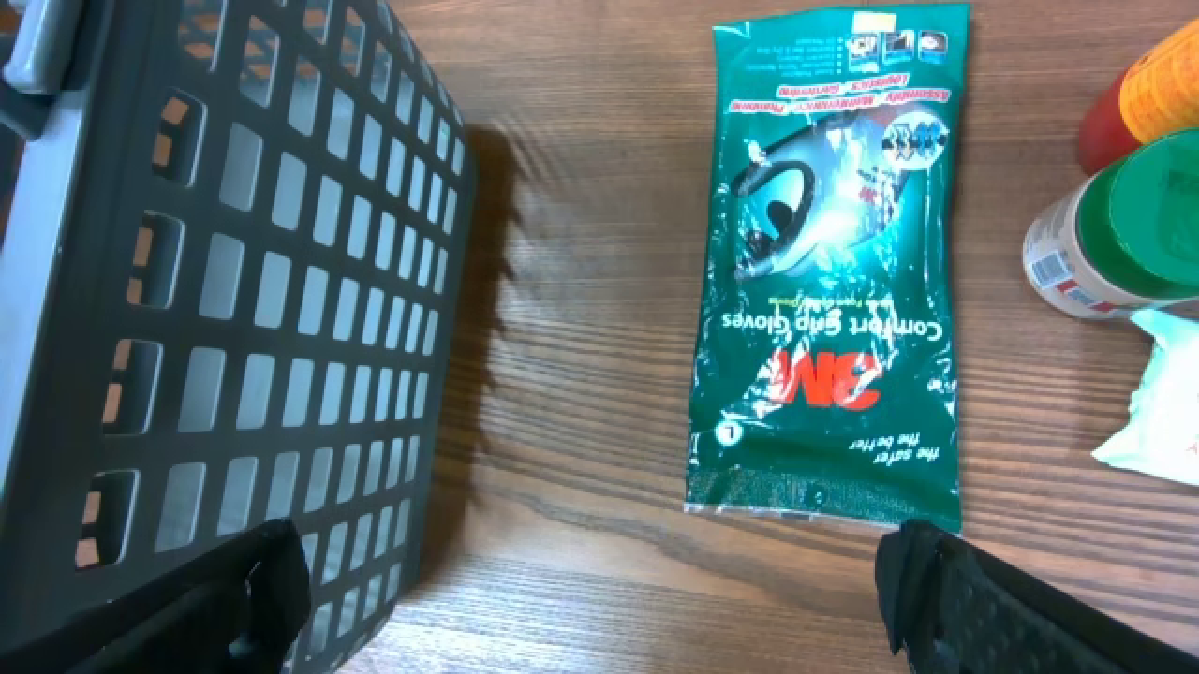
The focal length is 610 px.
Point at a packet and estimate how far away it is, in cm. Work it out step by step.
Position in the image: (827, 367)
Opposite edges: (706, 264), (946, 268)
Size in the image = sqrt((946 - 706)^2 + (268 - 264)^2) = 240 px
Actual size ≈ 12.6 cm
Distance = focal length * actual size / size in the image = 610 * 12.6 / 240 = 32.0 cm
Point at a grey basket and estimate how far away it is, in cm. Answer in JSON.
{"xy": [248, 178], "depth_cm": 19.8}
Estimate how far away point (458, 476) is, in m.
0.395
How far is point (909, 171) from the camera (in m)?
0.327
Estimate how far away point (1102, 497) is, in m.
0.306
